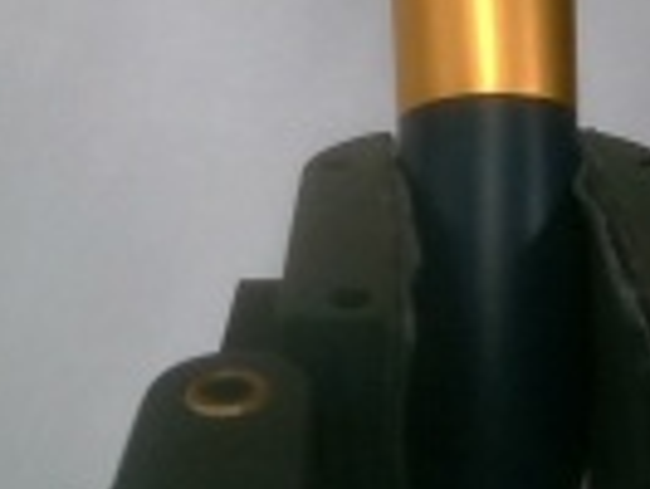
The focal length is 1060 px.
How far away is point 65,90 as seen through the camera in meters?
0.196

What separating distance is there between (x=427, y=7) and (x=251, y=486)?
1.63 inches

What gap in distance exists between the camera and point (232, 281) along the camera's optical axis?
0.610 ft

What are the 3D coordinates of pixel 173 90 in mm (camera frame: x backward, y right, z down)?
(-200, -28, -29)

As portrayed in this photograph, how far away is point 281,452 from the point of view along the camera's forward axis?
6.3 cm

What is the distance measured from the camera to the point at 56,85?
19.6 cm

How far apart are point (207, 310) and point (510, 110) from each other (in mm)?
110

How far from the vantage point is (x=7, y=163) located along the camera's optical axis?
0.188m

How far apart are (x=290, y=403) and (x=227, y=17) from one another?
0.154m

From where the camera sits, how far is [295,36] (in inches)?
8.31

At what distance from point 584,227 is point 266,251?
11.0 centimetres

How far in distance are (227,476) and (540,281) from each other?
0.032m

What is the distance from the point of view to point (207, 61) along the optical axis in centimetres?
20.4

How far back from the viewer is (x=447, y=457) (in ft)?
0.270

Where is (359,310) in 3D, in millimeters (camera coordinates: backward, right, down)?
(-73, 2, 4)

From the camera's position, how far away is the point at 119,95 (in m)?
0.198

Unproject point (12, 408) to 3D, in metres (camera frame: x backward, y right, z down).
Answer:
(-0.170, -0.048, 0.025)
